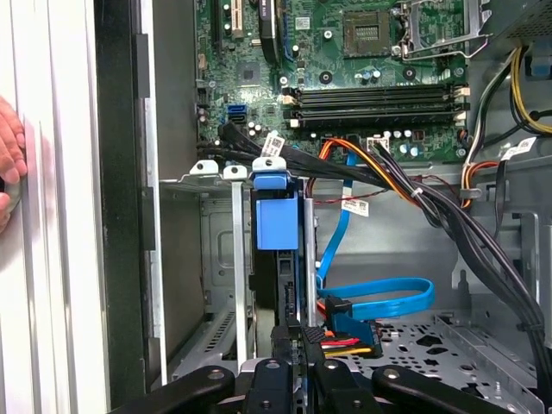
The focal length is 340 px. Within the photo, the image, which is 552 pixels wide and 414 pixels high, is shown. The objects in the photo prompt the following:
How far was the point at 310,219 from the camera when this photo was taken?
0.188 meters

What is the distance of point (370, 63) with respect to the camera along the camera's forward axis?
0.311m

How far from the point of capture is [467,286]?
0.883ft

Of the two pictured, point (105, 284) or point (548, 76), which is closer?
point (105, 284)

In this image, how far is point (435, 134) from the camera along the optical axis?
30.8 cm

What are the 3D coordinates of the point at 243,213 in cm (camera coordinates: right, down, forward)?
(-1.6, 0.1, 18.4)

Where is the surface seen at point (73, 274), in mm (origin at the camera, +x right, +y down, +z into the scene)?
(-209, 67, 354)

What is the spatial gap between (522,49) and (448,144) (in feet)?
0.316

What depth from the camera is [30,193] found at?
35.6 cm

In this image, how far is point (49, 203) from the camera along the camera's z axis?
35.5 cm

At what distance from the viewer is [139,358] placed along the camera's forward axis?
167 millimetres

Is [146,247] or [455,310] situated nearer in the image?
[146,247]

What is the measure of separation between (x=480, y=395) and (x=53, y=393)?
397 mm

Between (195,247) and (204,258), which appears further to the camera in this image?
(204,258)

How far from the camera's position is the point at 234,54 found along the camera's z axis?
319 mm

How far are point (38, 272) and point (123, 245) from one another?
26.3 centimetres

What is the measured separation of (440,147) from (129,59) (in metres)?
0.263

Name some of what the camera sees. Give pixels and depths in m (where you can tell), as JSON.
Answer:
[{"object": "disk", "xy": [279, 251], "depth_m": 0.182}, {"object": "blue data cable", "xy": [379, 302]}]
